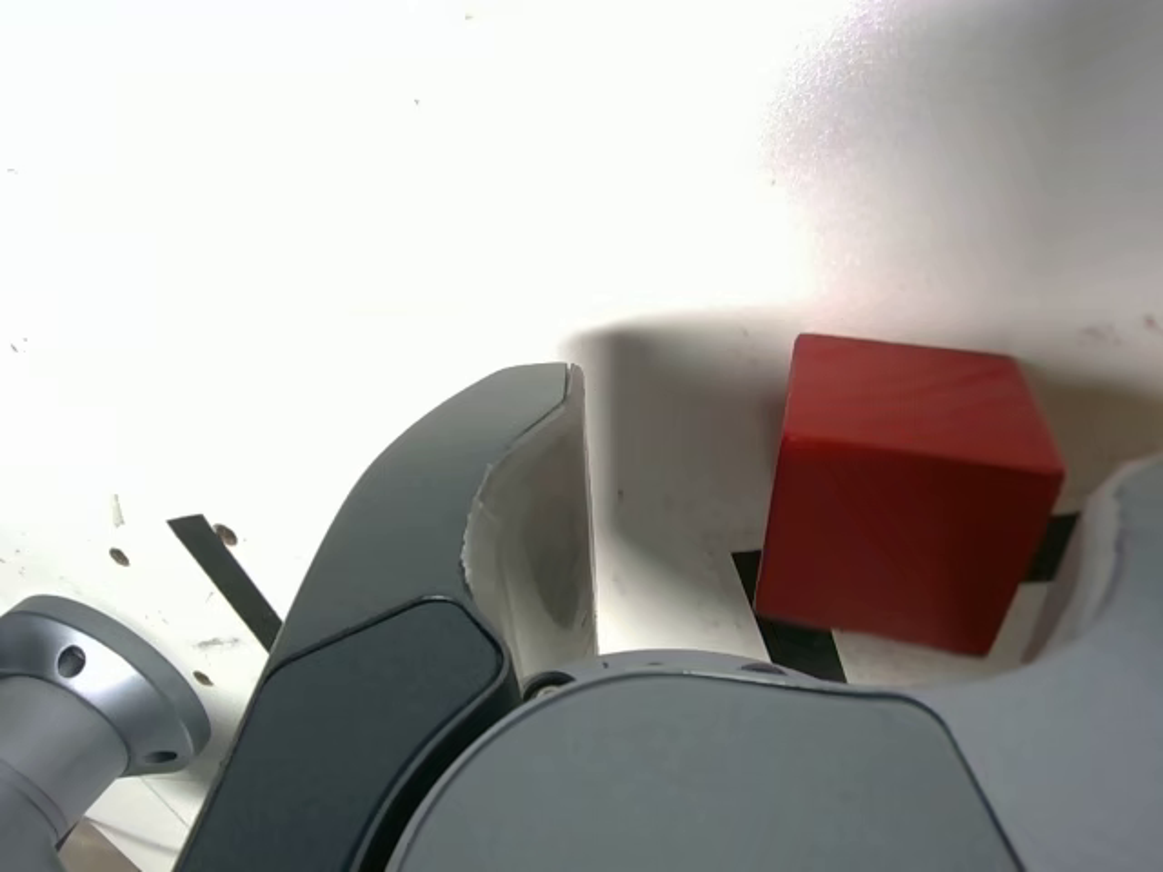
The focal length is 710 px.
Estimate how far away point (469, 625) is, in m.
0.072
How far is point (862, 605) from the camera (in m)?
0.122
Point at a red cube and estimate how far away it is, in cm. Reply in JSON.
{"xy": [907, 491], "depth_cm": 10.9}
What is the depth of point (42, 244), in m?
0.195
